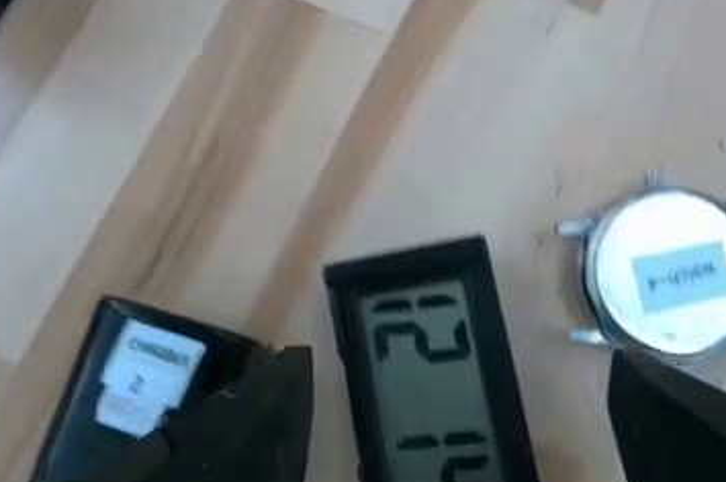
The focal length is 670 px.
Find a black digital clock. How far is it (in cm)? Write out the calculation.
Position in the image: (430, 431)
Edge pixels: (354, 419), (515, 389)
Span in pixels = sqrt((515 - 354)^2 + (419 - 389)^2) = 164 px
Real span: about 3.3 cm
Distance from the camera = focal length * real span / span in pixels = 670 * 3.3 / 164 = 13.5 cm
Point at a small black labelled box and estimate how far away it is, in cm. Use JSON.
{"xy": [144, 389], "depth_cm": 11.8}
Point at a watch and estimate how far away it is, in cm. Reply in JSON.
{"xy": [675, 280], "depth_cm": 13.8}
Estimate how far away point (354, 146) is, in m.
0.159
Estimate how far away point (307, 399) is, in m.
0.100
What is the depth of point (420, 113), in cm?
15.9
